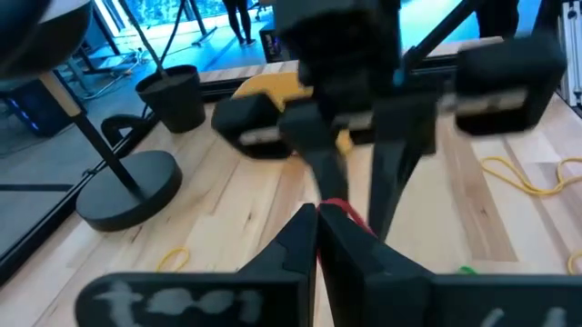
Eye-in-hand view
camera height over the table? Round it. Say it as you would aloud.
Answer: Twenty-seven centimetres.
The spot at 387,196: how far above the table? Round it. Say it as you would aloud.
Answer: Sixteen centimetres.
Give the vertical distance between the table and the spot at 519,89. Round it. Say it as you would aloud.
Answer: Nineteen centimetres.
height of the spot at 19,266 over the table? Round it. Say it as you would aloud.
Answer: Zero centimetres.
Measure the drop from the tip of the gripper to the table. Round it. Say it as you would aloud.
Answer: Nineteen centimetres.
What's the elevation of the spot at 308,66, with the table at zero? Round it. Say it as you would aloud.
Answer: Twenty-one centimetres.
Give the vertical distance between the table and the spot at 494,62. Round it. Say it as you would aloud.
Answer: Twenty-one centimetres.
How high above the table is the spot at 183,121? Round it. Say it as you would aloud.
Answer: Two centimetres.
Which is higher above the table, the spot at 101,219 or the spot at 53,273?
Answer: The spot at 101,219.
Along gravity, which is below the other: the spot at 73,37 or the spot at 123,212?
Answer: The spot at 123,212.
